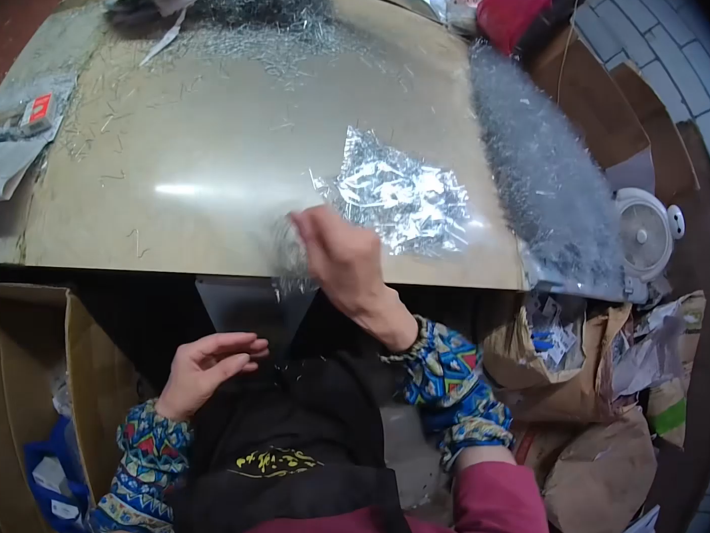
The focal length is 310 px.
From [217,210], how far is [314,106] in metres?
0.21

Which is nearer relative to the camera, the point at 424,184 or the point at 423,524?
the point at 423,524

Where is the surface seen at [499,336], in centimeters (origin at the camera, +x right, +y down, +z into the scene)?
(32.2, 14.7, 61.8)

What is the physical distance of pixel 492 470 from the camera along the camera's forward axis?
0.23 metres

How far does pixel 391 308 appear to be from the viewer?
0.32m

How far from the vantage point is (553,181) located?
49.4cm

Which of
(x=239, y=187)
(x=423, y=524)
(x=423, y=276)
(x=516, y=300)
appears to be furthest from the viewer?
(x=516, y=300)

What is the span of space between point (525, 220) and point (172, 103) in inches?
23.13

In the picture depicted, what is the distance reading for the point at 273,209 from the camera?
356mm

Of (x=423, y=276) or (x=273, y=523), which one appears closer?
(x=273, y=523)

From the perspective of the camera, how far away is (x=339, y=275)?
27.6cm

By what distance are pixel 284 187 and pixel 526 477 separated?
42.9 centimetres

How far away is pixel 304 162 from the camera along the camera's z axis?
38.3 cm

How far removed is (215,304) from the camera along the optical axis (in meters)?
0.34

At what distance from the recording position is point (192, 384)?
277mm

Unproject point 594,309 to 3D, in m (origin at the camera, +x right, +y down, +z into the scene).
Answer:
(0.783, 0.118, 0.769)

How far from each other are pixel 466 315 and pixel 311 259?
56.1 centimetres

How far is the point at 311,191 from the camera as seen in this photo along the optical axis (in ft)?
1.25

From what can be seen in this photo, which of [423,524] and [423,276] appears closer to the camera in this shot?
[423,524]

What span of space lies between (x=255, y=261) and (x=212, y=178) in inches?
4.70

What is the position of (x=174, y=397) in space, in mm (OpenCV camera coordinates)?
(-190, 141, 268)

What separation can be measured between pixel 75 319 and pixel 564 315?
3.612 feet

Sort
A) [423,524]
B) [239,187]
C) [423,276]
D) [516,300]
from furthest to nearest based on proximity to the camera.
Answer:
[516,300] → [423,276] → [239,187] → [423,524]
